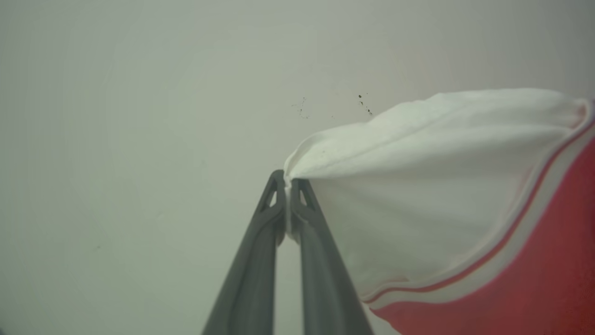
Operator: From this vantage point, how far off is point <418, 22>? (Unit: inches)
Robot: 15.5 inches
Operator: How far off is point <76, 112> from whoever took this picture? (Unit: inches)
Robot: 15.4 inches
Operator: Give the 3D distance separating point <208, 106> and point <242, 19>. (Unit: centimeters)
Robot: 16.8 centimeters
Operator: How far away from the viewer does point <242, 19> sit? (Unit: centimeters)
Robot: 40.7 centimeters
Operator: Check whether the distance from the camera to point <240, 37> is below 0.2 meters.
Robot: nope
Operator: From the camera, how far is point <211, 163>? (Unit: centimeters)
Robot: 40.7 centimeters
